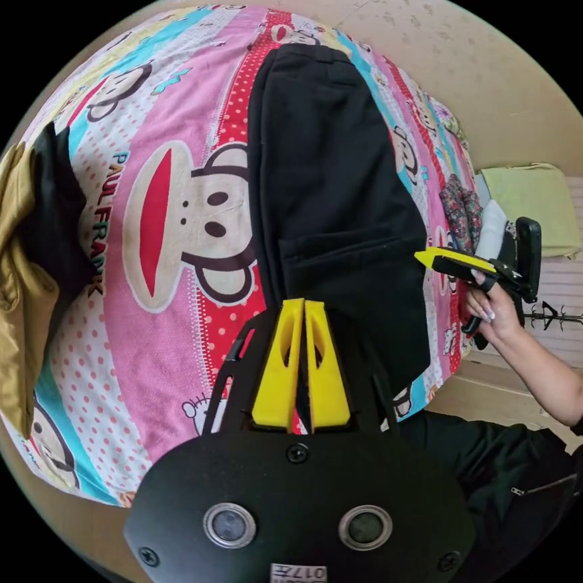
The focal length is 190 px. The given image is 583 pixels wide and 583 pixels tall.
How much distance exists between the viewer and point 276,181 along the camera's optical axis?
0.826ft

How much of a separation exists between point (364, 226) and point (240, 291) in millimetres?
249

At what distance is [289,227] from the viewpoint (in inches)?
10.62

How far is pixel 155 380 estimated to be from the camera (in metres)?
0.211

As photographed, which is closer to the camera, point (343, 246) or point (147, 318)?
point (147, 318)

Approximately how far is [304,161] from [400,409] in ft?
1.957

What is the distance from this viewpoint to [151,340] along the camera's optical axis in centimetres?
21.5

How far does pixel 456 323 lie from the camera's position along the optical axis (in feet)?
1.960

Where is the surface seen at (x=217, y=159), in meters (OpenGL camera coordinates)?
(-0.119, 0.207, -0.246)

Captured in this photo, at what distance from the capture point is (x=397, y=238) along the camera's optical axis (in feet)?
1.132

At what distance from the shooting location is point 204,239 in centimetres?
24.5

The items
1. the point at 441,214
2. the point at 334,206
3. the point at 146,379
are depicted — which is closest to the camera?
the point at 146,379

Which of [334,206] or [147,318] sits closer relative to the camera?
[147,318]

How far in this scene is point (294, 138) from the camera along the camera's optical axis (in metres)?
0.256

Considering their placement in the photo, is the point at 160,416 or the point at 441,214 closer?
the point at 160,416

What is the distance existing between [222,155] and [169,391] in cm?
36.5

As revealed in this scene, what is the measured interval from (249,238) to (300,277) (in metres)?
0.094

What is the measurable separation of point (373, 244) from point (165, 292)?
344 millimetres

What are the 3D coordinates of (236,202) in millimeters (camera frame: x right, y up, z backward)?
(-82, 133, -260)

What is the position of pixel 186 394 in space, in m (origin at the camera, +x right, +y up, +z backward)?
(-0.158, -0.146, -0.228)

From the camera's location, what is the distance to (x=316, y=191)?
0.285m

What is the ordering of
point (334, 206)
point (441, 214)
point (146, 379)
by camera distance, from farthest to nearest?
point (441, 214)
point (334, 206)
point (146, 379)

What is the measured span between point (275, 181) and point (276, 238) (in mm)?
86
